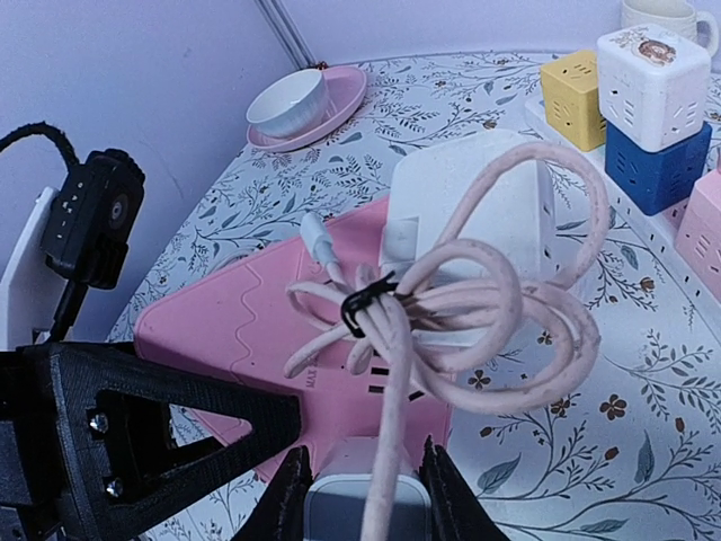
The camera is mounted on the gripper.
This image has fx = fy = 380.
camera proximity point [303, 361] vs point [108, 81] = Point [303, 361].
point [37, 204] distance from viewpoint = 10.8 cm.
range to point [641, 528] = 14.4 cm.
